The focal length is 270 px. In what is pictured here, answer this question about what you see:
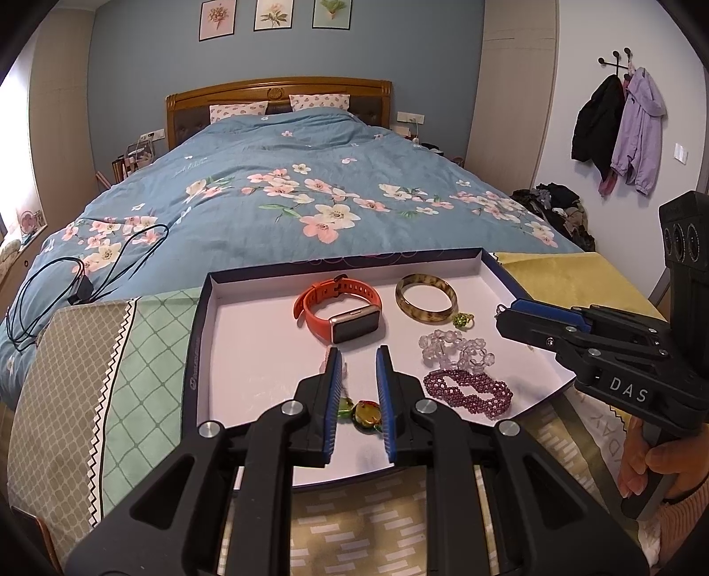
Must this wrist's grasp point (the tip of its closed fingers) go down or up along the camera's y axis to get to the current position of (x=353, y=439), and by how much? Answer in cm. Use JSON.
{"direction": "down", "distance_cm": 6.3}

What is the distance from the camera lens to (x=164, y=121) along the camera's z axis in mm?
1507

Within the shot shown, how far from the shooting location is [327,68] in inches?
63.77

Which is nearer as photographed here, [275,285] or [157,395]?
[157,395]

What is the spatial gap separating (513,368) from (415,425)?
176 mm

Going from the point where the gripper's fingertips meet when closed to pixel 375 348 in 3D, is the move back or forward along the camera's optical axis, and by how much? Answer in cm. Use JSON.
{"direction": "forward", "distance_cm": 8.3}

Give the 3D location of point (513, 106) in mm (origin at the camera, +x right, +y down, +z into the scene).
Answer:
(1249, -1429, 1562)

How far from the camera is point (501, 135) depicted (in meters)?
1.799

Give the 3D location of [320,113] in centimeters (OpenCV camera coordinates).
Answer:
(-25.1, -116.1, 156.6)

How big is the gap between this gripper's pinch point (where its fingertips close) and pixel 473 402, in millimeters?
111

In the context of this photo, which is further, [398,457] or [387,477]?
[387,477]

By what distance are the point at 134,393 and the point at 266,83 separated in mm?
2191

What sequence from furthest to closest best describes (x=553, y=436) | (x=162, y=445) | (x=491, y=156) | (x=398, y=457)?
(x=491, y=156) → (x=553, y=436) → (x=162, y=445) → (x=398, y=457)

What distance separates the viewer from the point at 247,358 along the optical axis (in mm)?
195

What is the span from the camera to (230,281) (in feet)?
0.769

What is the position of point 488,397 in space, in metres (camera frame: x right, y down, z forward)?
(0.102, 0.086, 0.181)

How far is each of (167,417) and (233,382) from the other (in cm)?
6.1

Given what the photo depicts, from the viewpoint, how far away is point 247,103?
156.3 centimetres

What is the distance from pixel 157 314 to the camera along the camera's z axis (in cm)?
21.5

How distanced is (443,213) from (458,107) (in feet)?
6.956

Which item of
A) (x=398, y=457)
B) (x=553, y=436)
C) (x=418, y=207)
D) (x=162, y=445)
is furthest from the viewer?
(x=418, y=207)

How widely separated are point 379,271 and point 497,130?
234.3cm

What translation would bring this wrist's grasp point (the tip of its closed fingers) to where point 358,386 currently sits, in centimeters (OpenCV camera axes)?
(0.1, 3.7, 5.6)

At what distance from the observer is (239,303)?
0.239m

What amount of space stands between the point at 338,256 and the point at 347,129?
1411 millimetres

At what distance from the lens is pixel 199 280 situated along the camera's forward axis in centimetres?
36.2

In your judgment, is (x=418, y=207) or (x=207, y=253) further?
(x=418, y=207)
